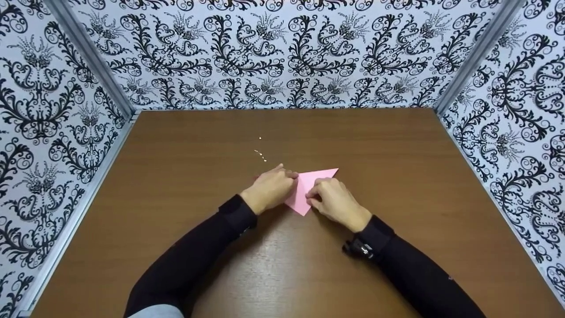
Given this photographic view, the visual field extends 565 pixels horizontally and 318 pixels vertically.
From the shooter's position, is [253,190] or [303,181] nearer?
[253,190]

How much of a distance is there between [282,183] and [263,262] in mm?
182

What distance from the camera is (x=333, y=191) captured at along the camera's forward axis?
1.741ft

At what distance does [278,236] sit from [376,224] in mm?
226

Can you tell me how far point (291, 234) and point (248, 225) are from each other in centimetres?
12.2

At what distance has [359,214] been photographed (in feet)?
1.627

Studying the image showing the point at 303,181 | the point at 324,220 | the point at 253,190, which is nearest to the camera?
the point at 253,190

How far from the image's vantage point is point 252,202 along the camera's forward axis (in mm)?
497

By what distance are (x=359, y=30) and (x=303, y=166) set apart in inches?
16.95

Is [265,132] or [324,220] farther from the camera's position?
[265,132]

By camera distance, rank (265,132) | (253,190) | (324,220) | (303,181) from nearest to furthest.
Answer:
(253,190), (324,220), (303,181), (265,132)

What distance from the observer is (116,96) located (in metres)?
0.826

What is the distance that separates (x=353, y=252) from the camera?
1.705 feet

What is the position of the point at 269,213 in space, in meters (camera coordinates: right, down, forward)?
(-0.030, 0.148, 0.607)

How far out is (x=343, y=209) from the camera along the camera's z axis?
0.505 meters

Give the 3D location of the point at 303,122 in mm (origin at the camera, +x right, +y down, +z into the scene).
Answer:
(82, -128, 851)

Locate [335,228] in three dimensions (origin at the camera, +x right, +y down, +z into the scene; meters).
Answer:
(0.138, 0.180, 0.581)

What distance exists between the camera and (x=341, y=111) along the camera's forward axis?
0.893 m

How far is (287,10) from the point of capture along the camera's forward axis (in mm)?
623

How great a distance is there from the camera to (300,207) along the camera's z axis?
614 millimetres

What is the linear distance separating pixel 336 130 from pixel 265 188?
1.383 ft

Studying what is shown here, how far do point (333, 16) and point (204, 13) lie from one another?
355mm

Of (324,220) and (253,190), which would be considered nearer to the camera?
(253,190)
